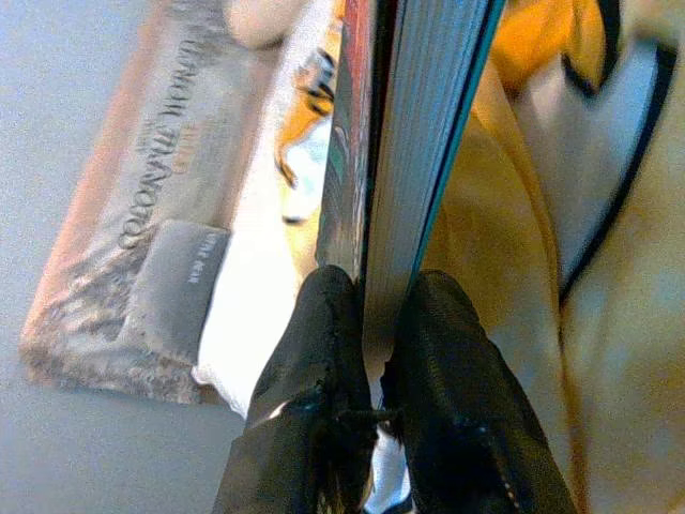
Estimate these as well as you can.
- Estimate the distance from the camera to the pages at 428,139. In inches, please.
- 2.3 inches
- Please report the distance between the lens and the spot at pixel 452,308. In inches, please.
- 2.9 inches
- what is distance of the spot at pixel 319,353 to the camera
In inches, please.
- 2.6 inches
- Next, the distance between the pages at 428,139 and the spot at pixel 316,398. In inches, please.
- 1.6 inches
- Let me know the depth of the spot at pixel 426,199. In inches, please.
- 2.5 inches
- The spot at pixel 364,418 and the spot at pixel 452,308: distance, in inches?
- 0.9 inches
